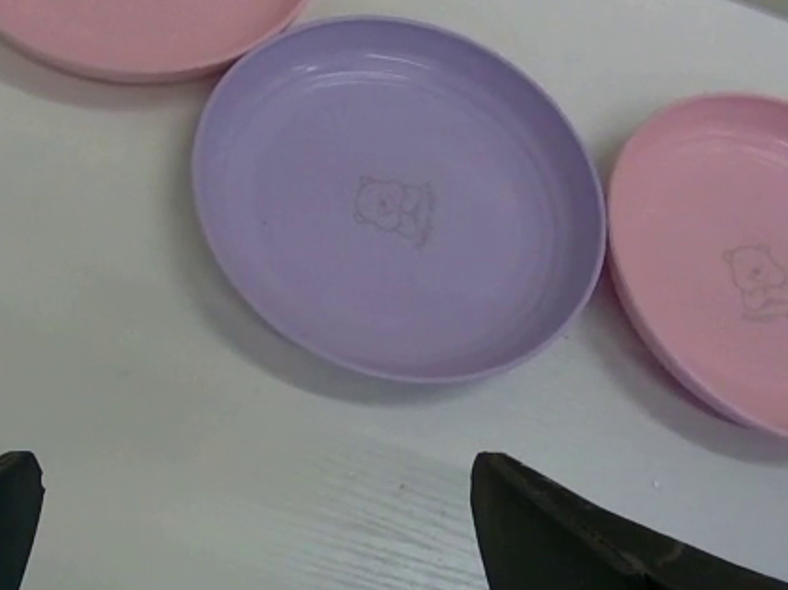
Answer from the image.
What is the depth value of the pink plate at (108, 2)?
37.9cm
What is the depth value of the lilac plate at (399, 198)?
36.2cm
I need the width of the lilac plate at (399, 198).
19.7cm
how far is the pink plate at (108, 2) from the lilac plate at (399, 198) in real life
18.4cm
